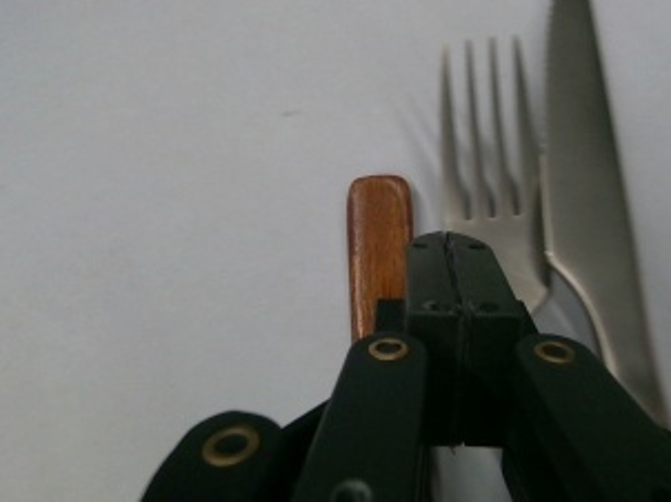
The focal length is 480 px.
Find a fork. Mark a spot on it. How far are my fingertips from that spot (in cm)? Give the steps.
Where the fingertips would meet: at (433, 264), depth: about 11.2 cm
Fork: at (492, 212), depth: about 11.7 cm
Forward = object depth - fingertip depth = 11.7 - 11.2 = 0.5 cm
Right of the fingertips: about 1.5 cm
Down from the fingertips: about -1.2 cm
Total distance = sqrt(forward^2 + right^2 + down^2) = sqrt(0.5^2 + 1.5^2 + (-1.2)^2) = 2.0 cm
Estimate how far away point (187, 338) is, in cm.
11.6
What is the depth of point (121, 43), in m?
0.154
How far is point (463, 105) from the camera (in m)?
0.129
